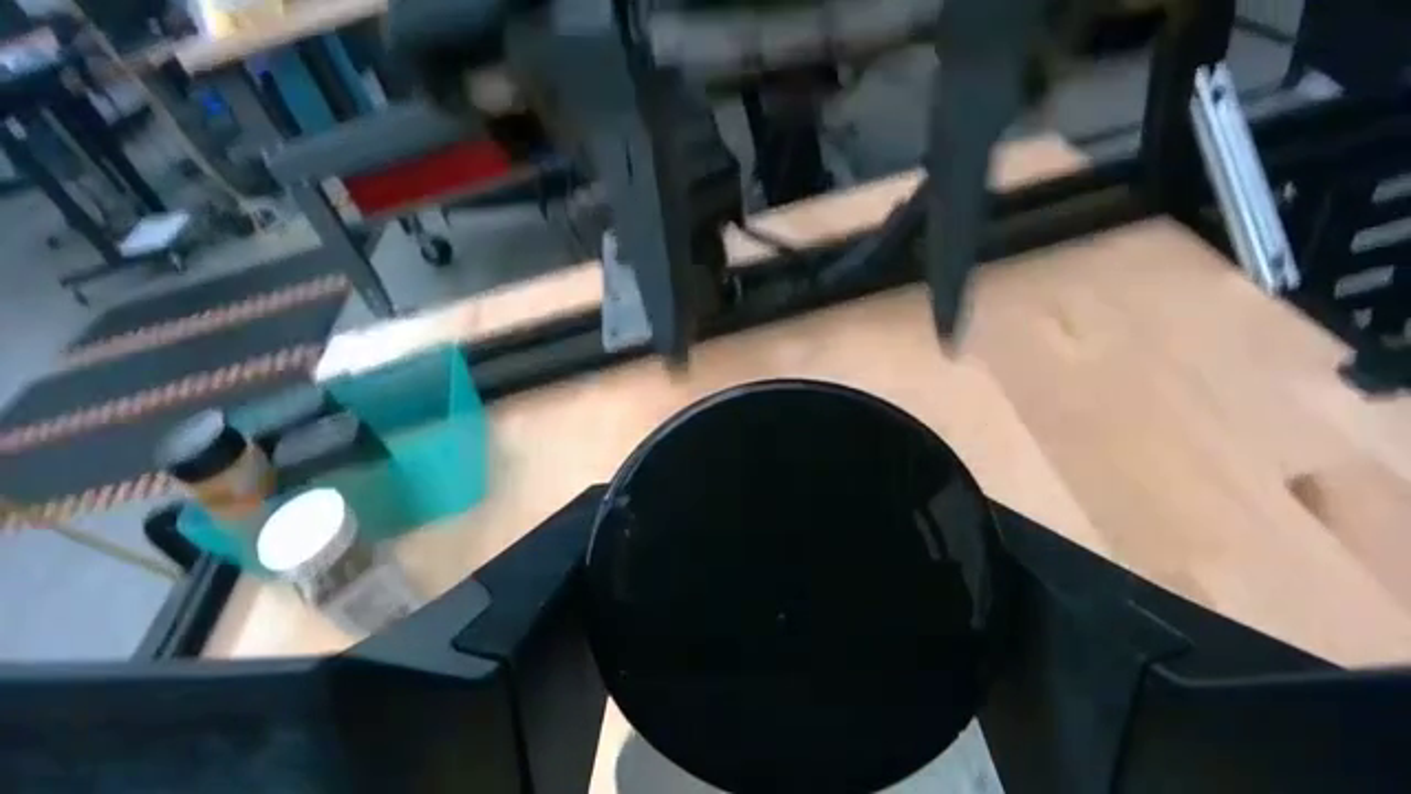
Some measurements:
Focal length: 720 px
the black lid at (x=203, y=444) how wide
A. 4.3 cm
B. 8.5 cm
A
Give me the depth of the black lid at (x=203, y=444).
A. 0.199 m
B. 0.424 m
B
